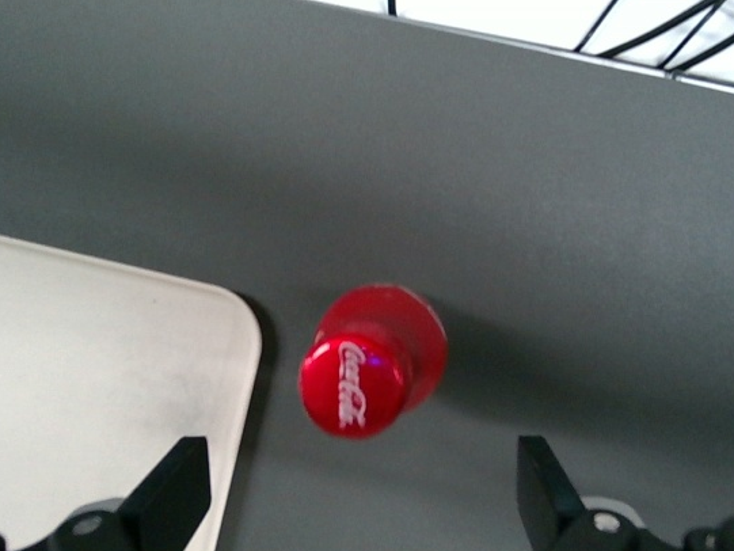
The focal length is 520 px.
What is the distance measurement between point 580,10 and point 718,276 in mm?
182

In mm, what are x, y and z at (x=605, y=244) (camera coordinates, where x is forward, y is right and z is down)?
(300, 140, -18)

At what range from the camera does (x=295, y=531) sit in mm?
313

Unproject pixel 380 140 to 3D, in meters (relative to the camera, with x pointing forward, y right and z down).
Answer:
(0.312, 0.008, -0.081)

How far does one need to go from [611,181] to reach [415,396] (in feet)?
0.674

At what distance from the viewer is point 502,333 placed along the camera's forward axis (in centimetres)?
30.4

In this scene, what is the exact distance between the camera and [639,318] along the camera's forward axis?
29.7 cm

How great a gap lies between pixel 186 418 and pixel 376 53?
24.7cm

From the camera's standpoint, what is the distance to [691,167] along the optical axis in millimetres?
296

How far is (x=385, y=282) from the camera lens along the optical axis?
31.0cm

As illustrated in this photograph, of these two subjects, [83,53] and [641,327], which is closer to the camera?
[641,327]

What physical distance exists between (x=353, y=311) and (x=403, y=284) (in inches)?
5.90

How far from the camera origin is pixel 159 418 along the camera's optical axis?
31.8cm

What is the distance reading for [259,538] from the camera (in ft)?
1.032

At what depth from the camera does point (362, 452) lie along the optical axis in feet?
1.018

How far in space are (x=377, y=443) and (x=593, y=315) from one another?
147 mm

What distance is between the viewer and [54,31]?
13.03 inches

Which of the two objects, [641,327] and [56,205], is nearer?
[641,327]

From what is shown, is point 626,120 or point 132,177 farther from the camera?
point 132,177

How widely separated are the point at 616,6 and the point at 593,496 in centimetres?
29.7

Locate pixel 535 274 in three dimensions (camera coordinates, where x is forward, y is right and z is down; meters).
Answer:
(0.303, 0.099, 0.000)
